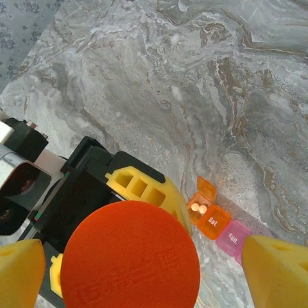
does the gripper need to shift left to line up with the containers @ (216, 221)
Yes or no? no
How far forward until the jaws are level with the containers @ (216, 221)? Something like 0.18m.
